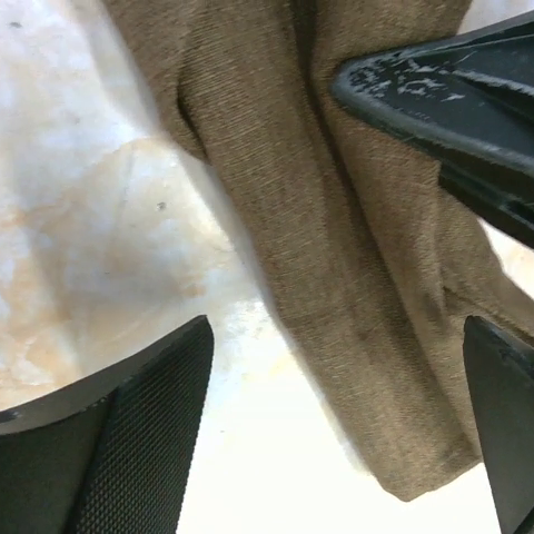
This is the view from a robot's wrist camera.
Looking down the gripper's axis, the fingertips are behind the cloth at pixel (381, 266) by 0.04m.
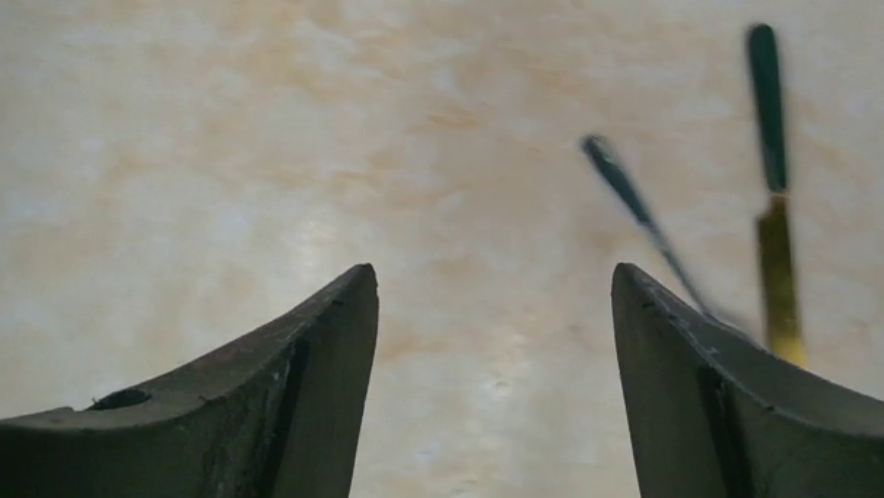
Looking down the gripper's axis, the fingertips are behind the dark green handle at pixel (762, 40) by 0.18m.
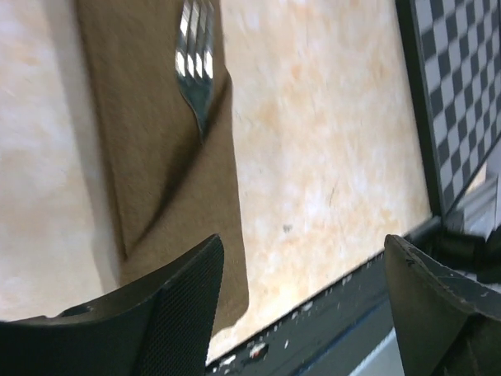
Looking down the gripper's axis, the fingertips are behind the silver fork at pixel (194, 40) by 0.12m.
